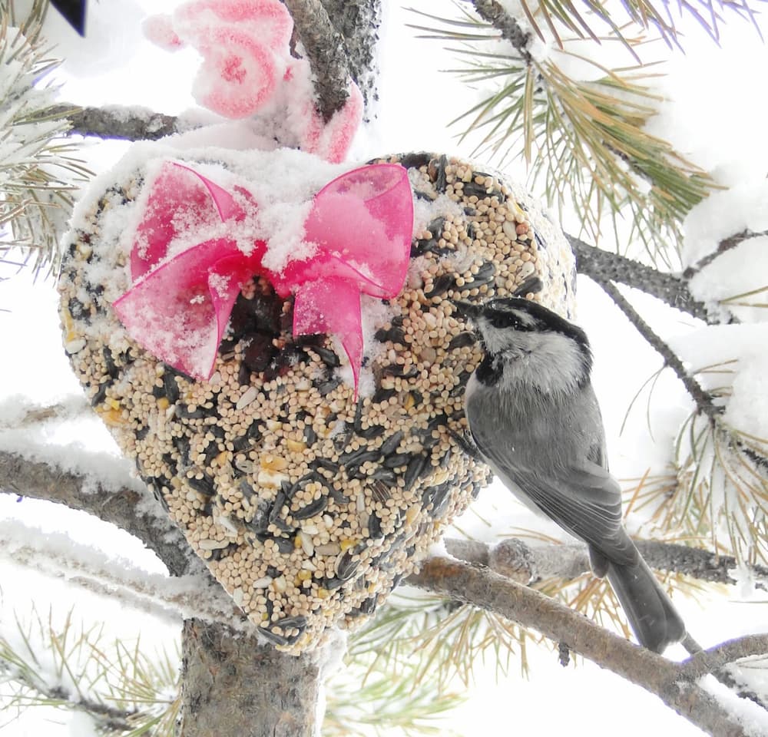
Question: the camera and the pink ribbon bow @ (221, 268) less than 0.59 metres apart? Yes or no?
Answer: Yes

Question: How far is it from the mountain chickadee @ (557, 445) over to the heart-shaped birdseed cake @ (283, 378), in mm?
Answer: 102 millimetres

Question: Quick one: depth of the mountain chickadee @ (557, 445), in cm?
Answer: 41.6 centimetres

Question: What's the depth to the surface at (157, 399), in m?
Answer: 0.389 metres

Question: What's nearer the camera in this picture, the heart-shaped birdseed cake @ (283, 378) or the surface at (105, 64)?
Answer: The heart-shaped birdseed cake @ (283, 378)

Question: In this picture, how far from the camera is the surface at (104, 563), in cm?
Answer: 40.4 centimetres

